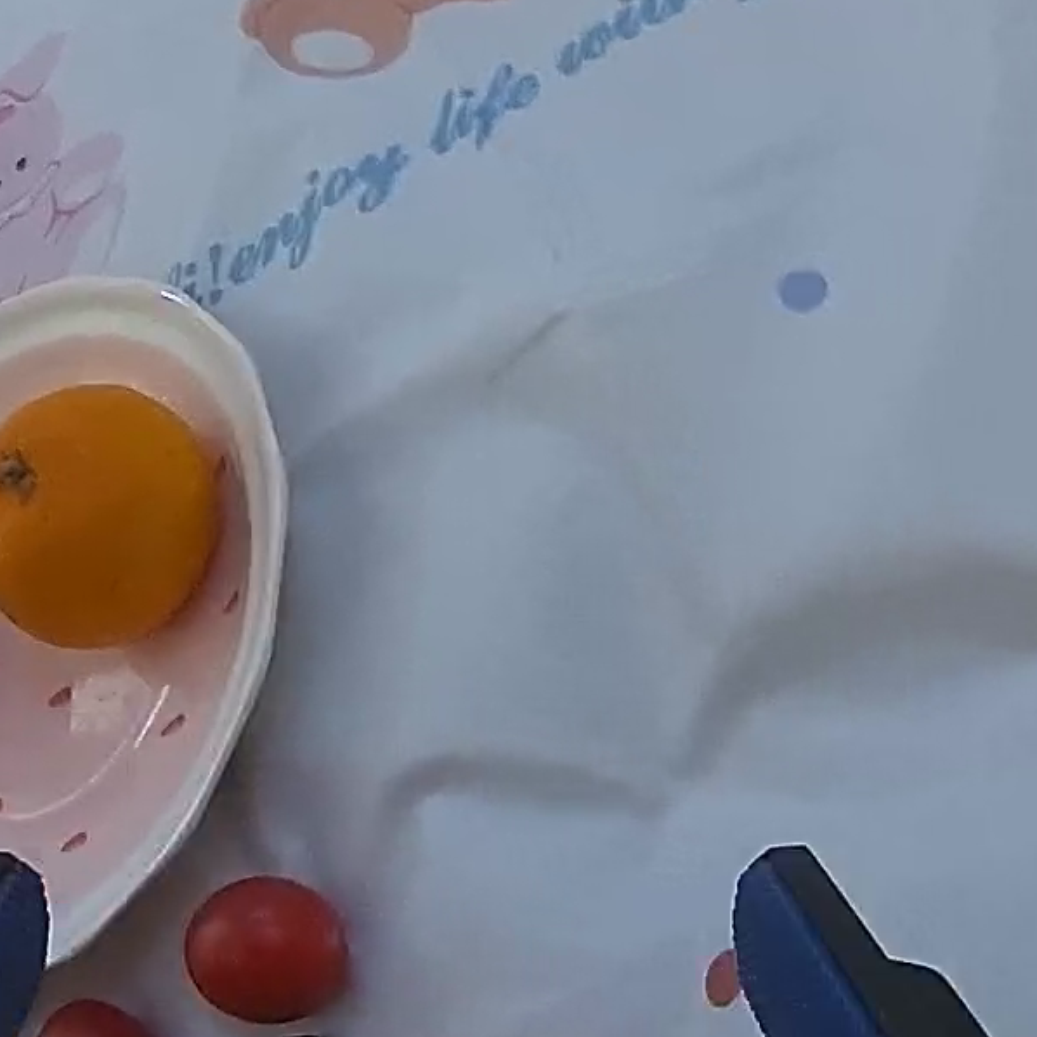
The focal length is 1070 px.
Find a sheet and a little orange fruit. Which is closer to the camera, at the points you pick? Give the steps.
Sheet: pixel (1034, 286), depth ≈ 17.7 cm
Little orange fruit: pixel (89, 505), depth ≈ 23.0 cm
Compare the depths: 17.7 < 23.0
Answer: sheet
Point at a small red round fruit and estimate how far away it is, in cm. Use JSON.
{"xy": [262, 951], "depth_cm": 20.0}
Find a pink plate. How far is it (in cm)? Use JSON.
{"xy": [80, 763], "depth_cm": 26.3}
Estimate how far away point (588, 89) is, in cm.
24.4
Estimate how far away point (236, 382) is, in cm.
25.0
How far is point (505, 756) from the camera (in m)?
0.206
